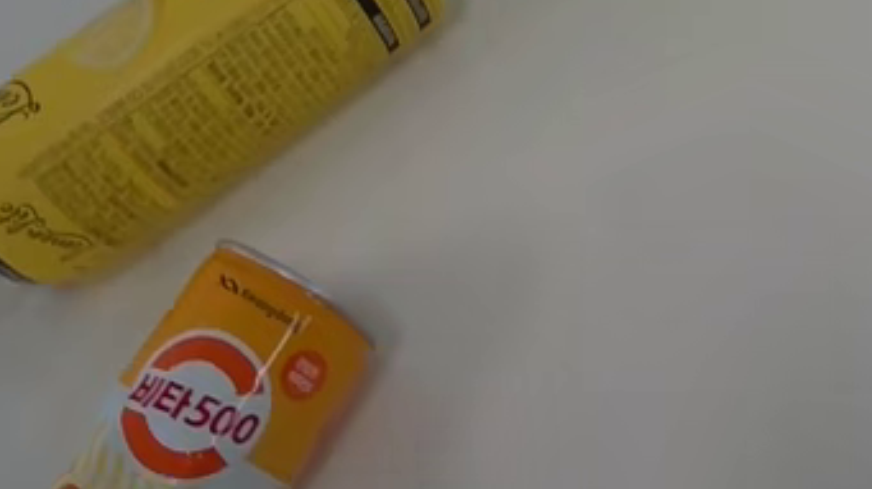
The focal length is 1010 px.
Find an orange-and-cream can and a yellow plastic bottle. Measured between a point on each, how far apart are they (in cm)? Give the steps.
Orange-and-cream can: pixel (221, 413), depth ≈ 24.1 cm
Yellow plastic bottle: pixel (254, 37), depth ≈ 30.2 cm
Difference in the image plane ≈ 10.3 cm
Depth difference = 30.2 - 24.1 = 6.1 cm
Straight-line distance = √(difference in the image plane² + depth difference²) = √(10.3² + 6.1²) = 12.0 cm
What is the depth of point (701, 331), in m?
0.27
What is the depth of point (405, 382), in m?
0.29
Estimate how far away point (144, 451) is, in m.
0.24
